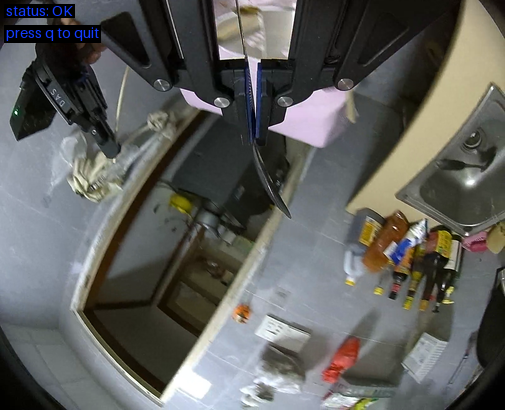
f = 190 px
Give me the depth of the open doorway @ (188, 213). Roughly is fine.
1399 mm.
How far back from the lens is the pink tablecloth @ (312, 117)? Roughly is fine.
389 mm.
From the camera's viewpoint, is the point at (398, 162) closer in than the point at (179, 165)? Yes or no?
Yes.
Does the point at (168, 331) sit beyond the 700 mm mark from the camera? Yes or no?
Yes.
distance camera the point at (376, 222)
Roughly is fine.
546 mm.
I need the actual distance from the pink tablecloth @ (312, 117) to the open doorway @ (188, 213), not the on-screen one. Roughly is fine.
1233 mm.
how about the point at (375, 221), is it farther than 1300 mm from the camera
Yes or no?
No.
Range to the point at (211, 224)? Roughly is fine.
1450 mm.
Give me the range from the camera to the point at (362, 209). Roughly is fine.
590 mm.
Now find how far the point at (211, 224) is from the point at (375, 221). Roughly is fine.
1173 mm.
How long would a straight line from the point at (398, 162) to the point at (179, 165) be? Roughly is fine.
1345 mm.
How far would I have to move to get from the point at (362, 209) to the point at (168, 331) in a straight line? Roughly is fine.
2159 mm.
